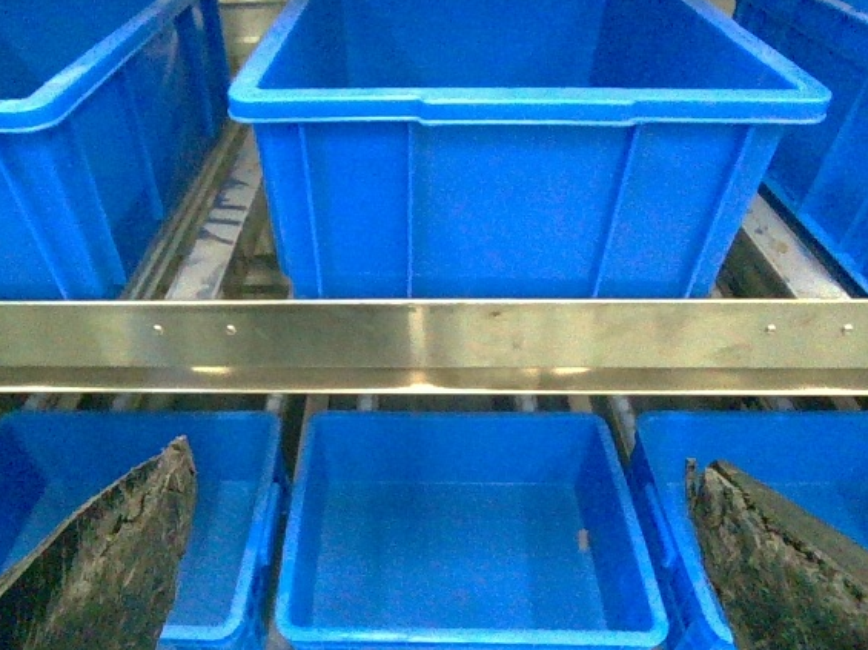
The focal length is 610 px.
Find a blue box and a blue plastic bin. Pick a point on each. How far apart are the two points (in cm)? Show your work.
Blue box: pixel (515, 132), depth ≈ 37.3 cm
Blue plastic bin: pixel (529, 523), depth ≈ 86.2 cm
Offset across the image ≈ 40.5 cm
Depth offset = 86.2 - 37.3 = 48.9 cm
Distance = sqrt(offset across the image^2 + depth offset^2) = sqrt(40.5^2 + 48.9^2) = 63.5 cm
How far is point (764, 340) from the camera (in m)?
0.407
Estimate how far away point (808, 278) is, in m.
0.483
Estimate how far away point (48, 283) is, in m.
0.460
